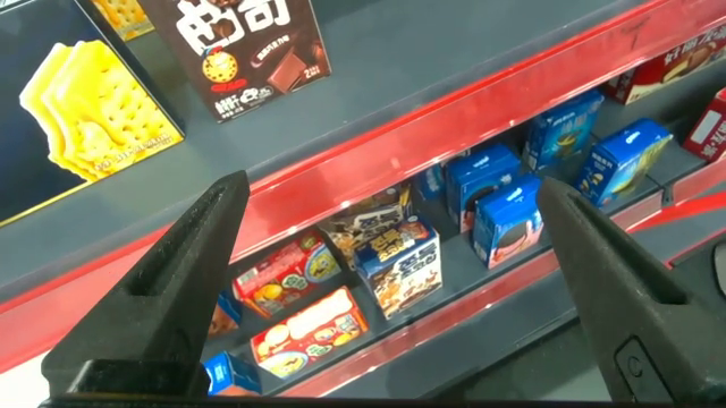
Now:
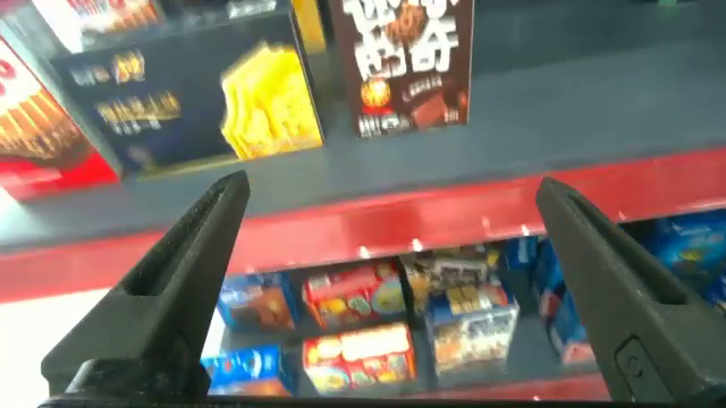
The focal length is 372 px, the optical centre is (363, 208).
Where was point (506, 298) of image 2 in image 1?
[425, 230]
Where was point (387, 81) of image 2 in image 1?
[226, 49]
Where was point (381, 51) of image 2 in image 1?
[206, 17]
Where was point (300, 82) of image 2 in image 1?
[124, 75]
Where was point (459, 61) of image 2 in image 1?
[299, 9]
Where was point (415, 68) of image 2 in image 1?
[253, 28]
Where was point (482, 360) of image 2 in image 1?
[422, 291]
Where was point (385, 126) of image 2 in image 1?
[244, 100]
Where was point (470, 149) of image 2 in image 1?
[340, 101]
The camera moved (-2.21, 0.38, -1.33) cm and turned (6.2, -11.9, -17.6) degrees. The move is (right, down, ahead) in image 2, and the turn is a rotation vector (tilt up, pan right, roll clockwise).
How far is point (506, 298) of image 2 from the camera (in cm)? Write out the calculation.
Same point in image 1: (425, 230)
Lens distortion: small
With the camera's turn undone = (425, 230) rotated by (-6.2, 11.9, 17.6) degrees = (492, 304)
Parallax in x = 492 − 506 = -14 px
Pixels from centre = 492 − 363 = 129 px
Depth = (focal length × move right − pixels from centre × move ahead) / parallax = (372 × (-2.21) − 129 × (-1.33)) / (-14) = (-822.12 − (-171.57)) / (-14) = -650.55 / (-14) = 46.5 cm
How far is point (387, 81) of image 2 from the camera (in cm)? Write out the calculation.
Same point in image 1: (226, 49)
Lens distortion: small
With the camera's turn undone = (226, 49) rotated by (-6.2, 11.9, 17.6) degrees = (355, 80)
Parallax in x = 355 − 387 = -32 px
Pixels from centre = 355 − 363 = -8 px
Depth = (focal length × move right − pixels from centre × move ahead) / parallax = (372 × (-2.21) − (-8) × (-1.33)) / (-32) = (-822.12 − 10.64) / (-32) = -832.76 / (-32) = 26.0 cm
